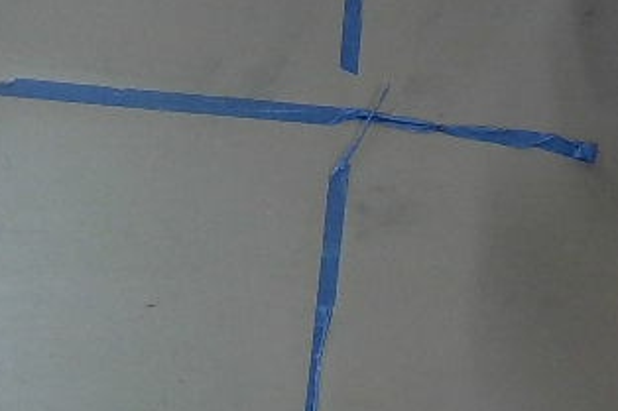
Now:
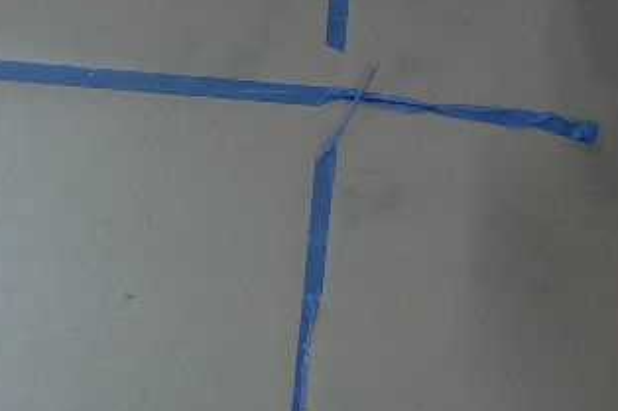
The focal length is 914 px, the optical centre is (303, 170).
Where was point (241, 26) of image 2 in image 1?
[259, 50]
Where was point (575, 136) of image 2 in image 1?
[576, 156]
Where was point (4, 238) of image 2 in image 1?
[32, 249]
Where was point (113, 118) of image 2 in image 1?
[137, 136]
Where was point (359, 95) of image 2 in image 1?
[371, 115]
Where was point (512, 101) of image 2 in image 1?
[516, 122]
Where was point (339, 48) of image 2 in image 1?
[352, 70]
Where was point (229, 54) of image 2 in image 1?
[248, 75]
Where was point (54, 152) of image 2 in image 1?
[81, 167]
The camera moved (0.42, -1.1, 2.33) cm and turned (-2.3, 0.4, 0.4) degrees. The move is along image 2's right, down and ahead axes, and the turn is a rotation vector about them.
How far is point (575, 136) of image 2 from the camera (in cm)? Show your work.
Match in image 1: (576, 156)
Lens distortion: small
With the camera's turn undone = (576, 156) rotated by (2.3, -0.4, -0.4) degrees = (569, 117)
Disparity in y = 117 - 136 = -19 px
Pixels from centre = 117 - 170 = -53 px
Depth = (focal length × move down - pixels from centre × move ahead) / disparity = (914 × (-1.1) - (-53) × 2.33) / (-19) = (-1005.4 - (-123.49)) / (-19) = -881.91 / (-19) = 46.4 cm
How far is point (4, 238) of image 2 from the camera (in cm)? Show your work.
Match in image 1: (32, 249)
Lens distortion: small
With the camera's turn undone = (32, 249) rotated by (2.3, -0.4, -0.4) degrees = (26, 214)
Disparity in y = 214 - 238 = -24 px
Pixels from centre = 214 - 170 = 44 px
Depth = (focal length × move down - pixels from centre × move ahead) / disparity = (914 × (-1.1) - 44 × 2.33) / (-24) = (-1005.4 - 102.52) / (-24) = -1107.92 / (-24) = 46.2 cm
